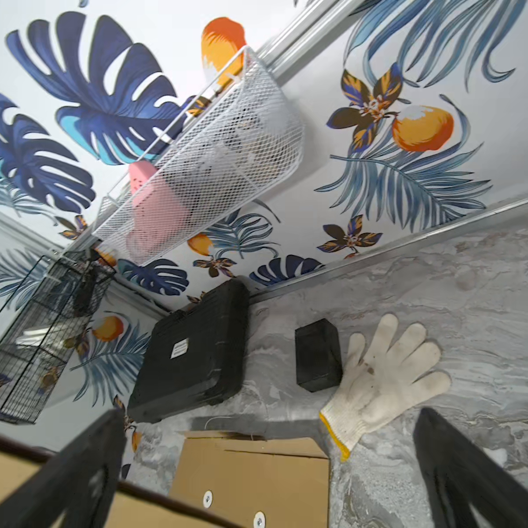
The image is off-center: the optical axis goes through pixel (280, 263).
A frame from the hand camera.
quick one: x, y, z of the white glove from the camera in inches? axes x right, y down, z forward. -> [6.9, 6.5, 18.4]
